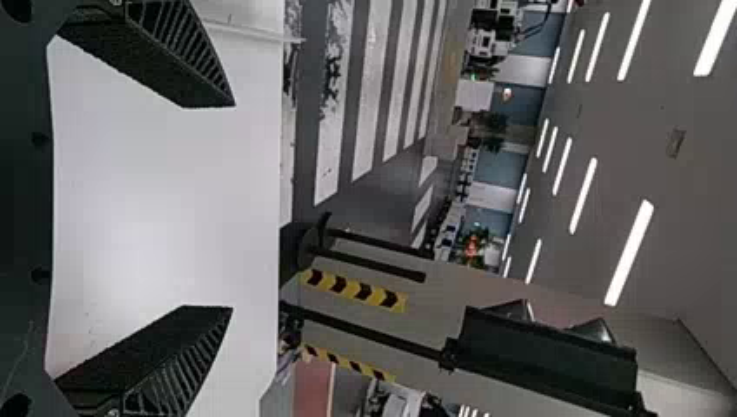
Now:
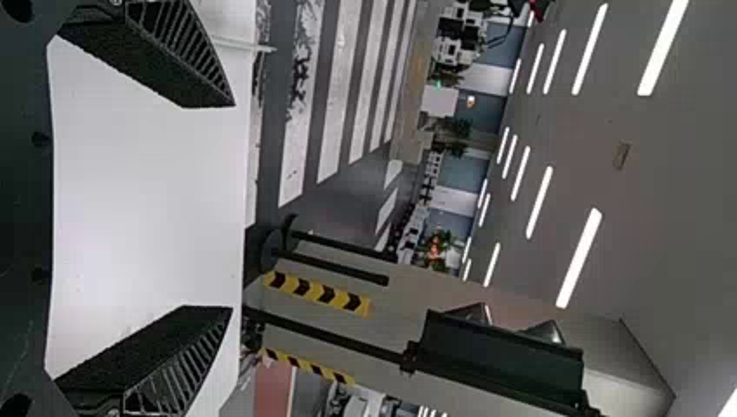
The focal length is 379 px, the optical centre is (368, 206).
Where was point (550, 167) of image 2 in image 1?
[594, 159]
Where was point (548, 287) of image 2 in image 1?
[595, 284]
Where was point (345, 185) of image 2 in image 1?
[378, 182]
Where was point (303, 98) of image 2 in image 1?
[336, 96]
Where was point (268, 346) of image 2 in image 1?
[307, 342]
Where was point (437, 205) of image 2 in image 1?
[474, 202]
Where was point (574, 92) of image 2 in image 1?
[620, 79]
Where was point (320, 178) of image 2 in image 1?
[355, 176]
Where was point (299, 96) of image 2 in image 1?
[332, 94]
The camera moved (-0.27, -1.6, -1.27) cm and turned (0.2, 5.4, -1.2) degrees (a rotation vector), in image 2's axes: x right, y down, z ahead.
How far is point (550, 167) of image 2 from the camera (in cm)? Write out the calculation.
Same point in image 1: (594, 159)
Lens distortion: small
Without the rotation = (594, 159) rotated by (-0.2, -5.4, 1.2) degrees = (549, 167)
Parallax in x = 549 - 550 = -1 px, too small to triangulate
Depth by eye ≈ 612.8 cm
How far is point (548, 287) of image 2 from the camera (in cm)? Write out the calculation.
Same point in image 1: (595, 284)
Lens distortion: small
Without the rotation = (595, 284) rotated by (-0.2, -5.4, 1.2) degrees = (547, 286)
Parallax in x = 547 - 548 = -1 px, too small to triangulate
Depth by eye ≈ 480.1 cm
